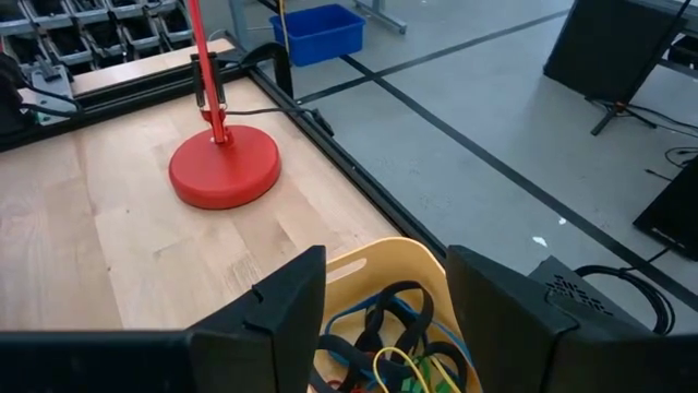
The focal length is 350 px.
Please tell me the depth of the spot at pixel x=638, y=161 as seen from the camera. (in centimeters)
174.5 cm.

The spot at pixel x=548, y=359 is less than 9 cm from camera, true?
Yes.

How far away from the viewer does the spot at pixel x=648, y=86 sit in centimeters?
221.4 cm.

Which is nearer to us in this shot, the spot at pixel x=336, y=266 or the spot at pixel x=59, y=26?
The spot at pixel x=336, y=266.

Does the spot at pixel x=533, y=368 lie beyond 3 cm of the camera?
Yes.

